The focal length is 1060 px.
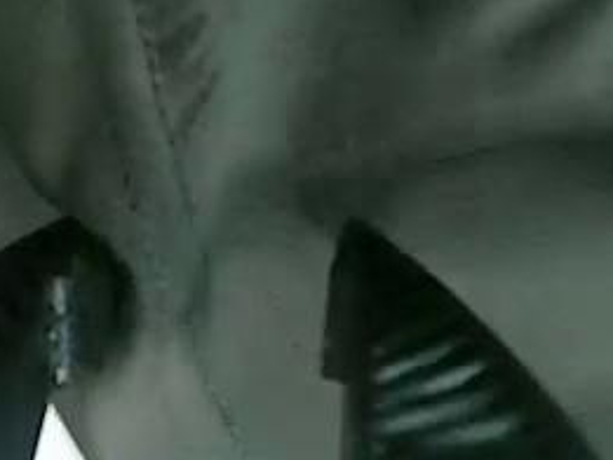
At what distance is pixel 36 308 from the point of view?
114mm

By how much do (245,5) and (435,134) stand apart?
0.032 metres

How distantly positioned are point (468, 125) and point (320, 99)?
2.0 cm

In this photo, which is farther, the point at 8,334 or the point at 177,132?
the point at 177,132

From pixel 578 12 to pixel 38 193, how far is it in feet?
0.234

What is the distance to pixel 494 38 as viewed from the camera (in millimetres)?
135

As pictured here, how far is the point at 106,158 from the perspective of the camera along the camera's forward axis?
13.0cm

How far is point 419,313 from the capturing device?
0.375 ft

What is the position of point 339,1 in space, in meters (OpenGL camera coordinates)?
(0.004, 0.028, -0.130)

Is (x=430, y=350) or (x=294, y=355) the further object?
(x=294, y=355)

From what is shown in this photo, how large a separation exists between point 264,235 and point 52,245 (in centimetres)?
3.0

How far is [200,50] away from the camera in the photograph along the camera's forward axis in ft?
0.414

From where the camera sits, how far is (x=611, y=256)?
14.8 centimetres

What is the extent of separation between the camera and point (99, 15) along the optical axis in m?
0.121

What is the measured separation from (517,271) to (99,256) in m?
0.056

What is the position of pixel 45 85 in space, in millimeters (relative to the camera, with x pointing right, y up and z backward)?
(-32, 17, -126)

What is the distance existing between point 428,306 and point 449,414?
18 millimetres

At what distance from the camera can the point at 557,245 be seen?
14.7 cm

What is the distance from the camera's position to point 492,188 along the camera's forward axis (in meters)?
0.144

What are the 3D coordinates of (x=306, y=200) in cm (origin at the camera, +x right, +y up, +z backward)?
(0.0, 0.4, -14.2)

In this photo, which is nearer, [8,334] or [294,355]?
[8,334]
